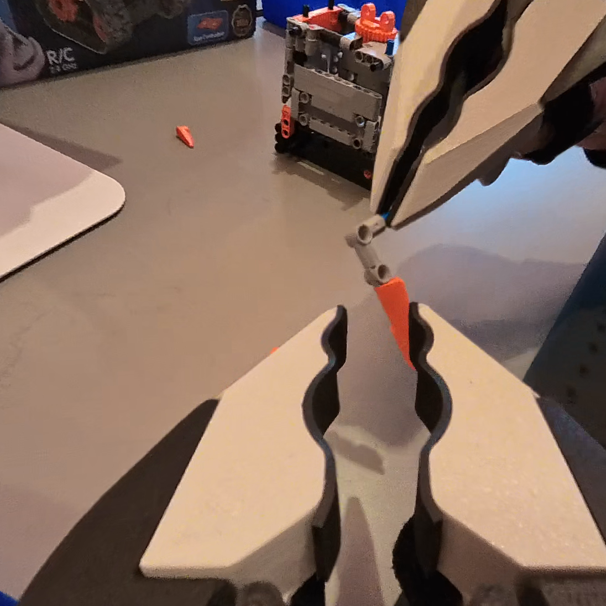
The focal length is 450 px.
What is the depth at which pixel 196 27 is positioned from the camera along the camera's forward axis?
523 mm

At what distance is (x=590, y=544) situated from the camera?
2.15 inches

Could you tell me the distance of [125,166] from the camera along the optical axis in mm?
370

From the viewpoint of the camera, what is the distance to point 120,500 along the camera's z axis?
0.075 metres

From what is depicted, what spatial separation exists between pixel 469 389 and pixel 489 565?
0.130 ft

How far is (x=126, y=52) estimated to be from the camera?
48.5cm

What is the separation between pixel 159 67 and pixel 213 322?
1.102 ft

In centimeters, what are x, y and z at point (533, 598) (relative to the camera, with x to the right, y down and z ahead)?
(3.1, 4.1, 5.2)

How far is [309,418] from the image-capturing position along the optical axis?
89mm

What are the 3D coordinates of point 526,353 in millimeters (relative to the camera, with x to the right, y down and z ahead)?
(144, 34, 262)

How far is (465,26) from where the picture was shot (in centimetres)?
16.8

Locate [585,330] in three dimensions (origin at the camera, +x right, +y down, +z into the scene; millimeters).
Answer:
(178, 18, 251)

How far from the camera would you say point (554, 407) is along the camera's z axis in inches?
3.22

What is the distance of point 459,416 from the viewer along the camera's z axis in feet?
0.271
